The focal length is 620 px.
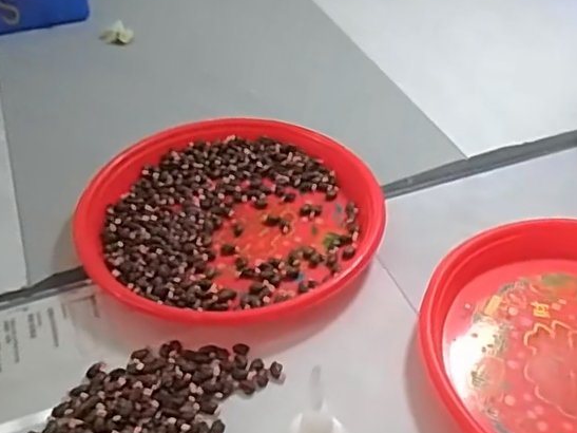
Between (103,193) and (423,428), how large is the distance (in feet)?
1.019

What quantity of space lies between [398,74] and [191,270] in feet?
1.220

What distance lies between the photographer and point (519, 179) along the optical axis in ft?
1.885

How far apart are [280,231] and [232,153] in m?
0.104

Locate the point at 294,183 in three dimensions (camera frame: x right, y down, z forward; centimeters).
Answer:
(0.6, -2.9, 55.5)

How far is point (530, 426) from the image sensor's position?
38.0cm

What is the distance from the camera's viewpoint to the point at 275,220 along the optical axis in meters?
0.523

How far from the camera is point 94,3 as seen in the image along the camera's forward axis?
80.3cm

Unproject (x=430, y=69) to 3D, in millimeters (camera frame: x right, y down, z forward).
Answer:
(167, -172, 729)

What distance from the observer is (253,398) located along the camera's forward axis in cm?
39.9

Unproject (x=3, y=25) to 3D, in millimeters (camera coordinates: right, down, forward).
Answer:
(-323, -216, 738)

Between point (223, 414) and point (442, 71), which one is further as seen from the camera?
point (442, 71)

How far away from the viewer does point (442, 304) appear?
1.440ft

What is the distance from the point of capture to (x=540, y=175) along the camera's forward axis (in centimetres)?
57.7

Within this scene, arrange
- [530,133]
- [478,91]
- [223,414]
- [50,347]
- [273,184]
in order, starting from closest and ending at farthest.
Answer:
[223,414]
[50,347]
[273,184]
[530,133]
[478,91]

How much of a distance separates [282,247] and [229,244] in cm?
4.2

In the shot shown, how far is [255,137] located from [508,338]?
290 millimetres

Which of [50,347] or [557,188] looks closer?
[50,347]

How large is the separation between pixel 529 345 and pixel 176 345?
245mm

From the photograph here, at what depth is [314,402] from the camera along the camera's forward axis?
0.299m

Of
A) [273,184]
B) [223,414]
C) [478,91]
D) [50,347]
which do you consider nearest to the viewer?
[223,414]

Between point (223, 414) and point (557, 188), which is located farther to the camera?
point (557, 188)

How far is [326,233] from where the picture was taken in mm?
512
